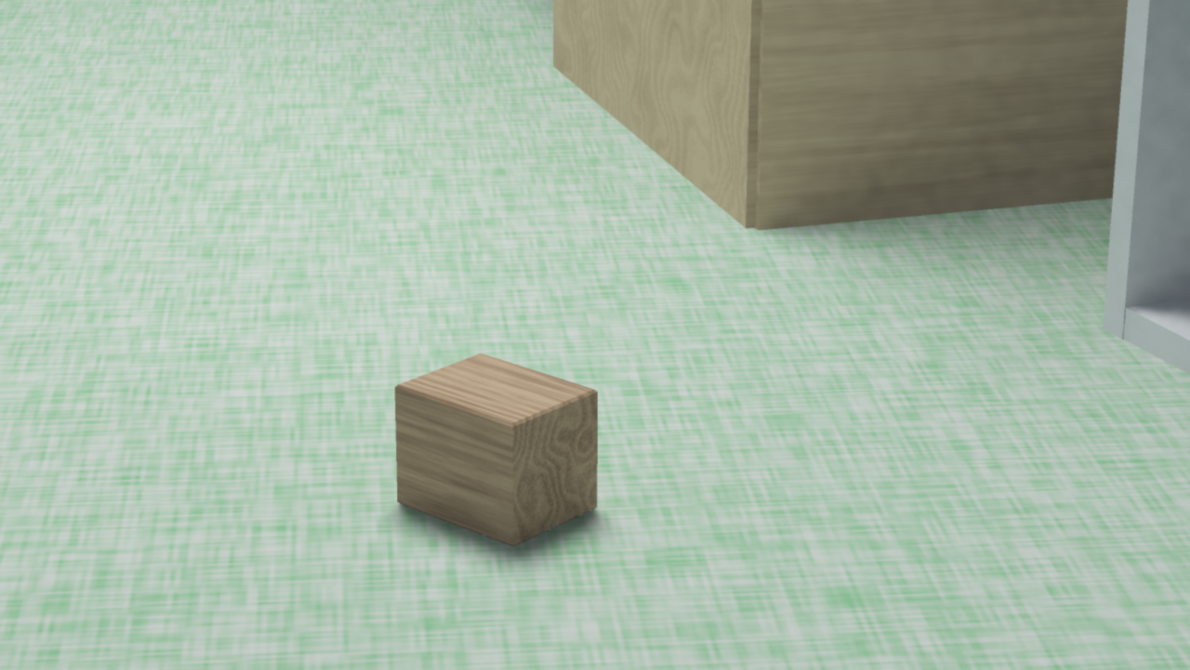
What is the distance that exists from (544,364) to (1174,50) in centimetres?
21.9

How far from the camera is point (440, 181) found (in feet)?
3.25

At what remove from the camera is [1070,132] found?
0.96m

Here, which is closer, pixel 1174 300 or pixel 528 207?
pixel 1174 300

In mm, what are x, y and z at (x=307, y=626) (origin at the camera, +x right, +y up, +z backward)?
(-71, -72, -633)

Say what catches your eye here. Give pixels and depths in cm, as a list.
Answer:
- block (496, 448): 67.0 cm

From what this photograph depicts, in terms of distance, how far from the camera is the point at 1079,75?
952 mm

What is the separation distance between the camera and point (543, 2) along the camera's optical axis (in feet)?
4.20

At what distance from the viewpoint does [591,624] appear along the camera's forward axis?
635 millimetres

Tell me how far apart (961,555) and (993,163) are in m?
0.31

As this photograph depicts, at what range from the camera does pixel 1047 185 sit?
3.160 feet

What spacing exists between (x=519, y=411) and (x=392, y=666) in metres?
0.09

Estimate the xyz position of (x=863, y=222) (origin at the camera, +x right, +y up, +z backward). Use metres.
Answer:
(0.098, 0.041, -0.943)

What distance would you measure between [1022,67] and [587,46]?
0.750 ft

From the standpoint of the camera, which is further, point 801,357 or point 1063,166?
point 1063,166

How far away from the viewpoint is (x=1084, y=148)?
0.96 m

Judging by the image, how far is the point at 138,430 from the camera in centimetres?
75.1

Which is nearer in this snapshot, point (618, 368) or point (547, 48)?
point (618, 368)
